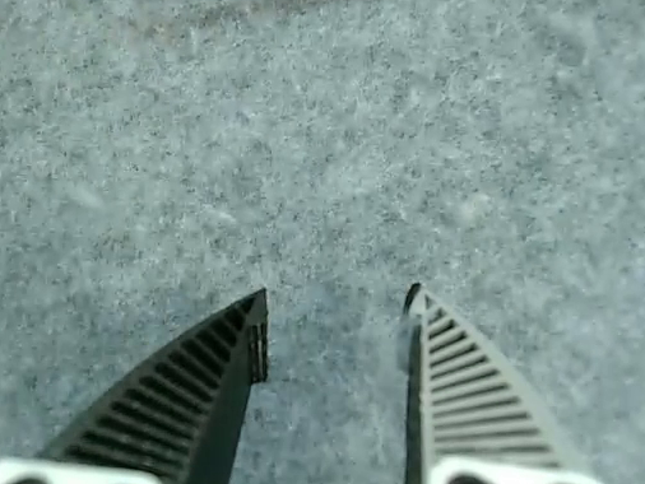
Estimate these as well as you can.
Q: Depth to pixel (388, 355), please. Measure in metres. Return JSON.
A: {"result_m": 0.146}
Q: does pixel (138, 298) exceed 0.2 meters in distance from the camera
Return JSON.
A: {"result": false}
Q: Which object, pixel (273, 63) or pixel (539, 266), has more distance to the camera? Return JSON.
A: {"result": "pixel (273, 63)"}
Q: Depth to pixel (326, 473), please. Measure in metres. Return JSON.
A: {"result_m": 0.142}
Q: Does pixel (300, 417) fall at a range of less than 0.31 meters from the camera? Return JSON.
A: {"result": true}
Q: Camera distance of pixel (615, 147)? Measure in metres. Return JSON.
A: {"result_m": 0.147}
